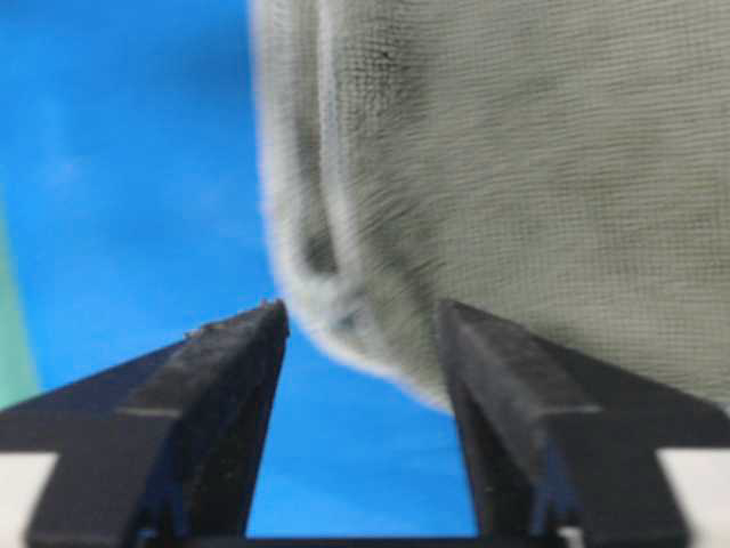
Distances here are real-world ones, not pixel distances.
- point 353,513 to point 675,148 dist: 12.7 cm
- point 598,81 camera depth: 17.6 cm
- point 675,148 distance to camera: 17.3 cm
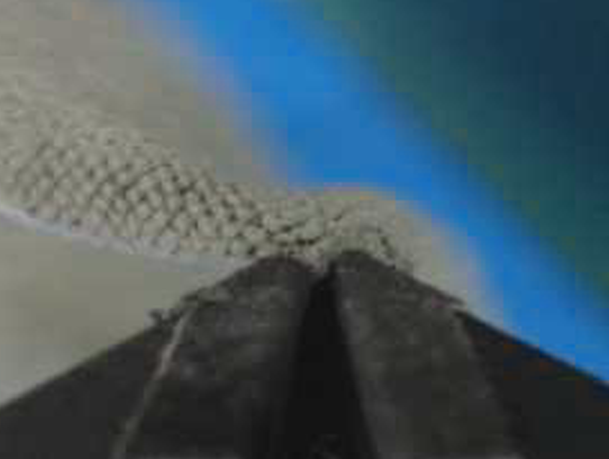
- point 313,77 to point 270,95 dist: 2.4 cm
- point 300,113 camera depth: 70.8 cm
- point 210,23 distance to camera: 74.9 cm
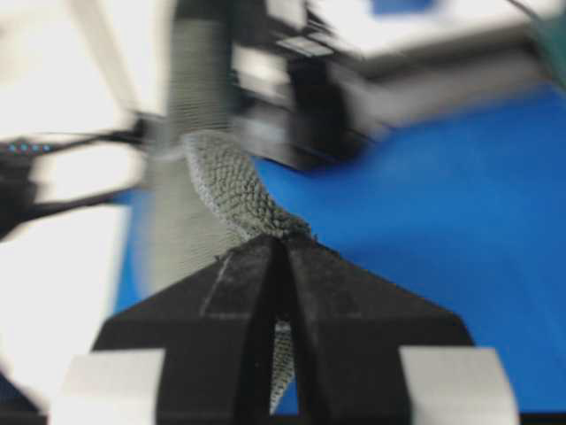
- point 440,285 to point 524,95 dist: 38.6 cm
- point 448,220 camera depth: 74.8 cm
- point 466,144 distance to camera: 83.6 cm
